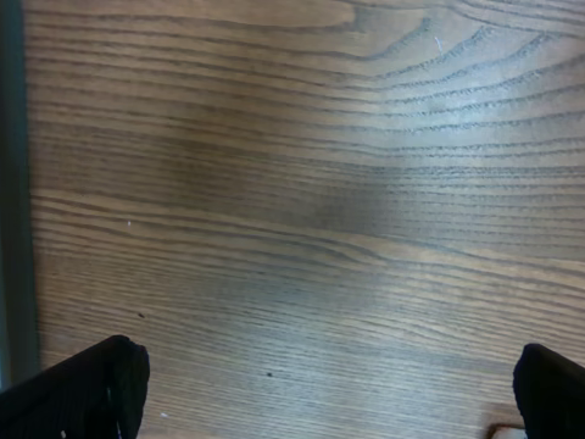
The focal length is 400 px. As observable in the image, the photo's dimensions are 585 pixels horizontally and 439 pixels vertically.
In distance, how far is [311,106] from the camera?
8.60 inches

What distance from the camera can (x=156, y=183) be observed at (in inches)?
9.47

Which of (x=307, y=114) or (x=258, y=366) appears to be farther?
(x=258, y=366)

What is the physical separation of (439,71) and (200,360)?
9.06 inches

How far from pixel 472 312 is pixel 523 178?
8.6 centimetres

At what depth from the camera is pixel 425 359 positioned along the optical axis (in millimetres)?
248

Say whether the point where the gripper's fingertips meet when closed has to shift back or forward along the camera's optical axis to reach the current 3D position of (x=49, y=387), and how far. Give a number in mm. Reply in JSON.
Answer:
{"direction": "back", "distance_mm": 24}

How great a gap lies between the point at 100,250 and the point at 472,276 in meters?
0.23

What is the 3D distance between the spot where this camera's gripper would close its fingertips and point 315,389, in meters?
0.19

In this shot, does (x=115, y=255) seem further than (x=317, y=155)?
Yes

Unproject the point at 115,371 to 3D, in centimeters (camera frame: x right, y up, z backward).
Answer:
(-3.8, -3.3, -8.9)

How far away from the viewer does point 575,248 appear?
0.22 metres

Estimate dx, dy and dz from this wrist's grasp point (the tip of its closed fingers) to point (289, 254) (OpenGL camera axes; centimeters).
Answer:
(-0.9, 1.3, -14.6)

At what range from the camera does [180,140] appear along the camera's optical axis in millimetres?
233

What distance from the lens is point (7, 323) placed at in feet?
0.76

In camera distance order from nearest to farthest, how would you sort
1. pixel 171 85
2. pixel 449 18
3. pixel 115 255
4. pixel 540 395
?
1. pixel 540 395
2. pixel 449 18
3. pixel 171 85
4. pixel 115 255

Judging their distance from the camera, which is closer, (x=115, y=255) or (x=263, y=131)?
(x=263, y=131)

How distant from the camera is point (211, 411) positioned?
0.909ft

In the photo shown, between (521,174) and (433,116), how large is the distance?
6.0cm

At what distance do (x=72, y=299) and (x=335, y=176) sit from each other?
0.19 meters

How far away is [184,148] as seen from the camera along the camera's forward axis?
233 mm

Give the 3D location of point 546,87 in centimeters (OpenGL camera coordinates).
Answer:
(13.6, 7.1, -20.0)

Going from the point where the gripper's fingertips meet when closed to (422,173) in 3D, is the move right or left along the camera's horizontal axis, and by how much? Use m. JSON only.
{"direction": "right", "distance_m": 0.066}

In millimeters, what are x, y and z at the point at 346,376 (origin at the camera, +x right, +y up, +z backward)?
(36, -103, -258)

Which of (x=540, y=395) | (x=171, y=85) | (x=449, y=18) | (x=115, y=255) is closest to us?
(x=540, y=395)

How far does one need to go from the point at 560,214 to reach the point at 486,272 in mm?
53

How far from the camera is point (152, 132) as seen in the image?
233 millimetres
